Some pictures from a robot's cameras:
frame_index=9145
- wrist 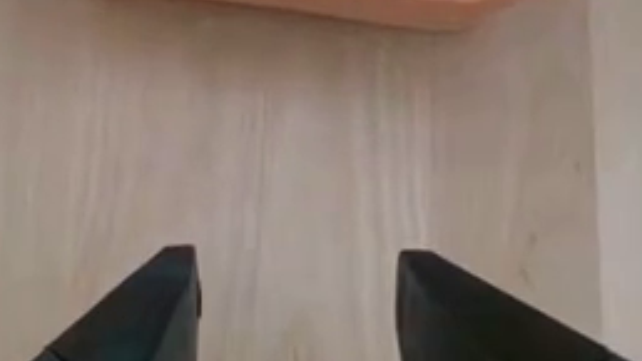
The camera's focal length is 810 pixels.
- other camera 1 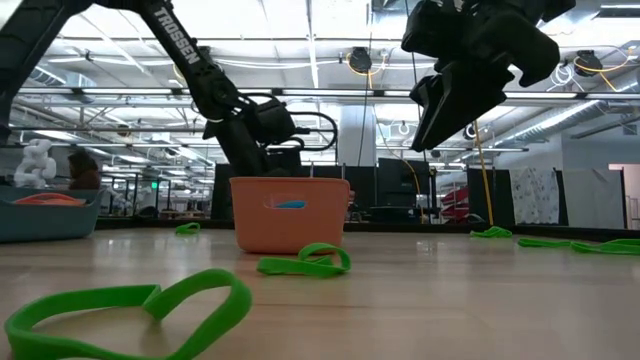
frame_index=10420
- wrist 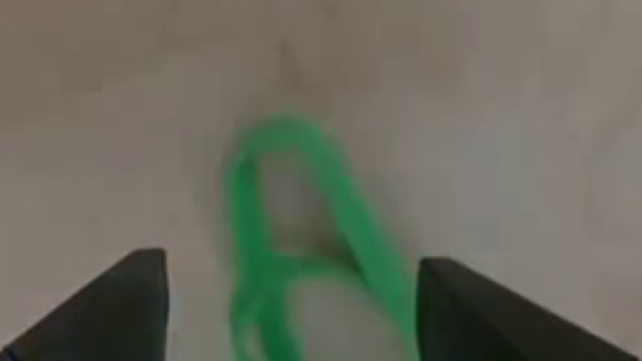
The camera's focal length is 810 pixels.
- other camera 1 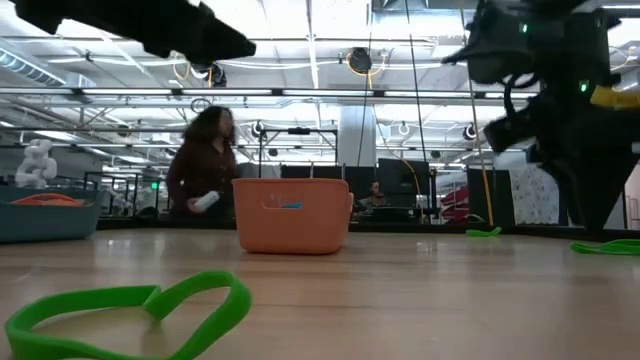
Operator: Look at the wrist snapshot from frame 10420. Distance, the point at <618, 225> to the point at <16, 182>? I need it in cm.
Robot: 10.4
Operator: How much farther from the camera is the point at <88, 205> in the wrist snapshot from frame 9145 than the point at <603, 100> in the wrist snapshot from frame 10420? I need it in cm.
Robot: 6.3
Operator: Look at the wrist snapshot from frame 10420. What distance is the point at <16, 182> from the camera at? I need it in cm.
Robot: 12.5
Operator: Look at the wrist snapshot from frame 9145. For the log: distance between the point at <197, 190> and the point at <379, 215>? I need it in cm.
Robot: 4.9
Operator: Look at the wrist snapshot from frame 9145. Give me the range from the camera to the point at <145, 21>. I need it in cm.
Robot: 21.4
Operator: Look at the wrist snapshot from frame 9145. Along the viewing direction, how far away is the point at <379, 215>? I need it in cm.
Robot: 21.8
